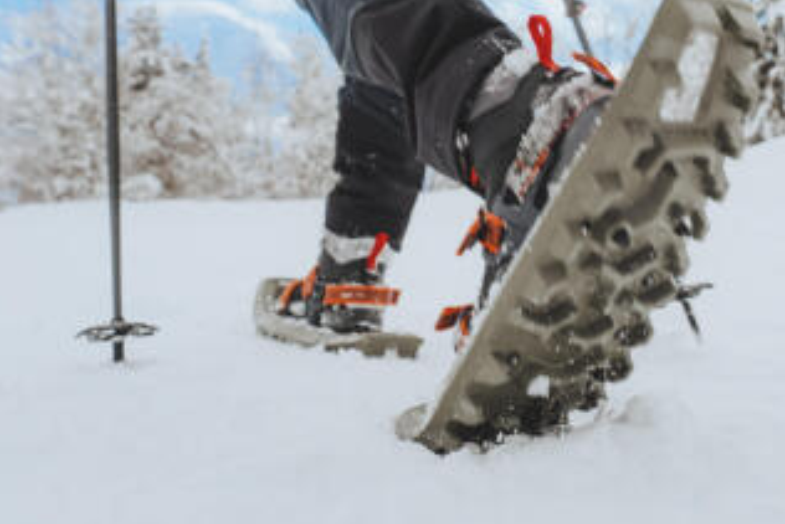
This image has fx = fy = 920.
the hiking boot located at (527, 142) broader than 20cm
no
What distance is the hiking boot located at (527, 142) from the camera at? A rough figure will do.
It's about 81cm away.
